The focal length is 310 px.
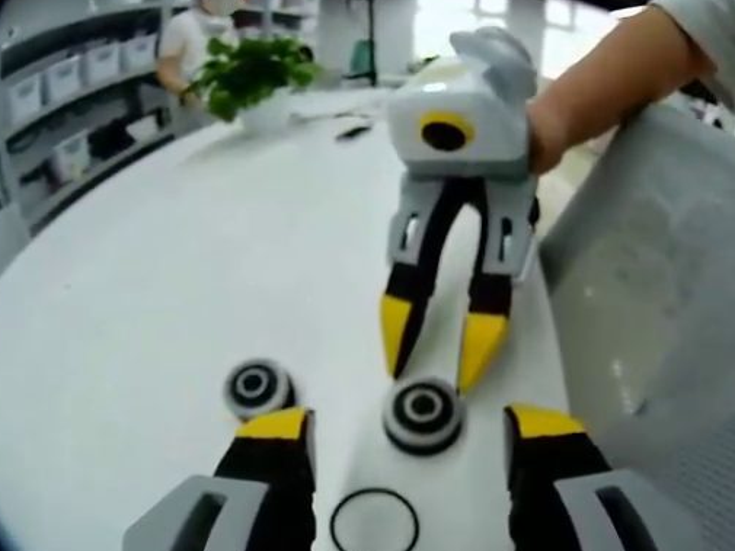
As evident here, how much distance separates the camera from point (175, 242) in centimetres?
34.1

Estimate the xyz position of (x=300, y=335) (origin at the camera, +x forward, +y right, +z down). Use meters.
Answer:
(0.216, -0.048, 0.043)

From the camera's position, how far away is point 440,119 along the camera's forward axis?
0.426ft

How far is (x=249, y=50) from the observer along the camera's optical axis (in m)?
0.583

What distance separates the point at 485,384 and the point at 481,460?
5.0 cm

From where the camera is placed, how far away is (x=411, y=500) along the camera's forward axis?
0.406 ft

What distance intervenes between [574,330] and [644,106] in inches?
8.62

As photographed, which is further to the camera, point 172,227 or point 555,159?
point 172,227

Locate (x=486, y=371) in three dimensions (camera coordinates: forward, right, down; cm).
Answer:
(18.0, 7.5, 6.2)

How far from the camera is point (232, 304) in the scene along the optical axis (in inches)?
9.66

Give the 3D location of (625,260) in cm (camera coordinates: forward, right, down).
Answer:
(18.6, 20.7, -1.0)

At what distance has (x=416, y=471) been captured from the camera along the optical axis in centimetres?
13.6

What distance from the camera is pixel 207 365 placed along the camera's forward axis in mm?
196

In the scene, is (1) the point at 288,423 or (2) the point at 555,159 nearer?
(1) the point at 288,423

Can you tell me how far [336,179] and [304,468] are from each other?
1.360 ft

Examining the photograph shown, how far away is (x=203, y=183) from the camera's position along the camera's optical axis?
503 millimetres

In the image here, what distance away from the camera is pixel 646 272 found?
0.530 ft

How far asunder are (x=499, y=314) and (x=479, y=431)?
0.223 feet

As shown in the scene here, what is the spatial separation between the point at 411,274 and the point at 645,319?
17.6 centimetres

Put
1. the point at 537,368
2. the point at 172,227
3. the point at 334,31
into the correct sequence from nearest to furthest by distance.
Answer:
the point at 537,368 < the point at 172,227 < the point at 334,31

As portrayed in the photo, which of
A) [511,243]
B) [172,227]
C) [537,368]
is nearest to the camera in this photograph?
[511,243]

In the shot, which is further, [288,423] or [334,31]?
[334,31]

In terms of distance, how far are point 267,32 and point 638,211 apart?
3.739 meters
